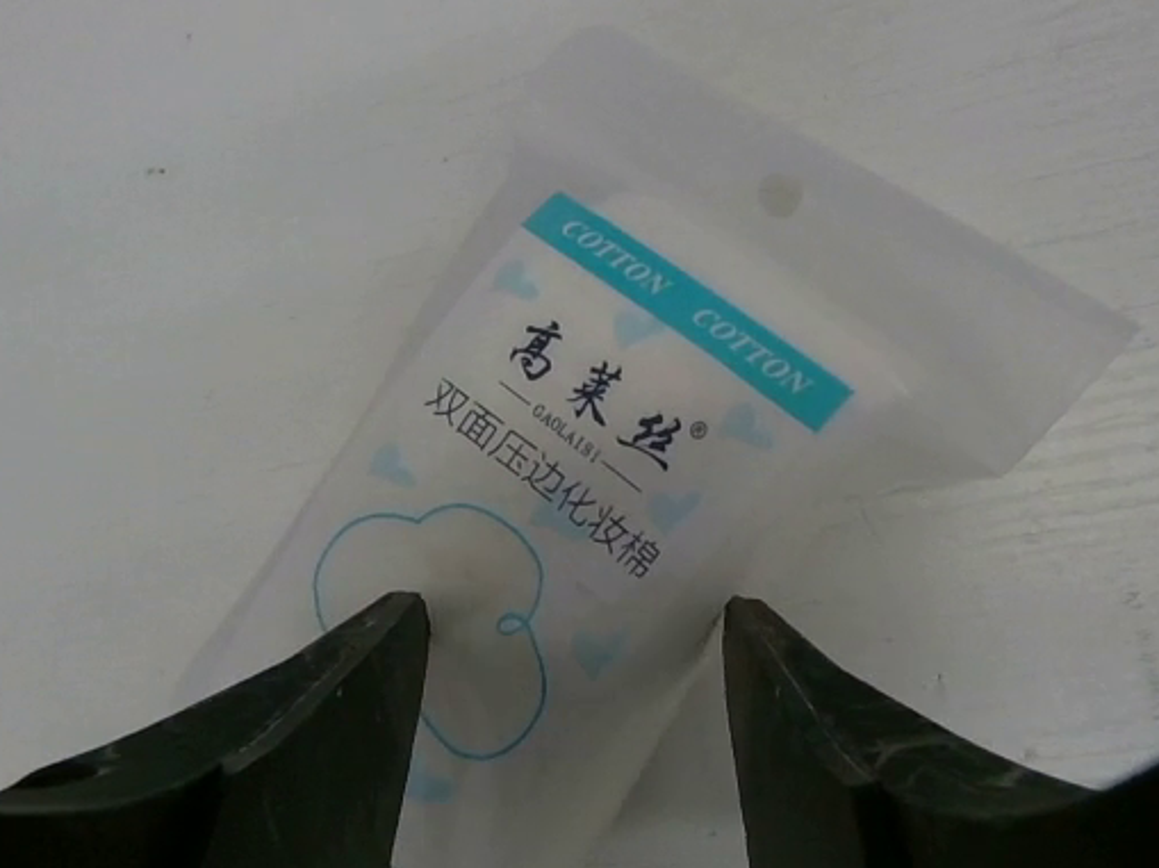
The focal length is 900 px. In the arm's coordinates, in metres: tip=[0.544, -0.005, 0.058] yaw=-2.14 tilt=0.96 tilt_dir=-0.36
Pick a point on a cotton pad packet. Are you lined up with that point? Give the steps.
Cotton pad packet: at (622, 486)
Where the gripper would land, going straight down: (572, 617)
Error right in the picture: about 0.010 m
Error up in the picture: about 0.021 m
Picture right, in the arm's axes = (cos(yaw), sin(yaw)) = (cos(-2.14), sin(-2.14)) = (-0.539, -0.842)
Picture up, in the arm's axes = (-sin(yaw), cos(yaw)) = (0.842, -0.539)
Move = error right * picture right + error up * picture up = 0.010 * (-0.539, -0.842) + 0.021 * (0.842, -0.539) = (0.012, -0.020) m
New position = tip + move = (0.544, -0.005) + (0.012, -0.020) = (0.556, -0.025) m
Length of the move = sqrt(0.012^2 + (-0.020)^2) = 0.023 m
Lined up (within 0.02 m)? 0.023 >= 0.02, so no
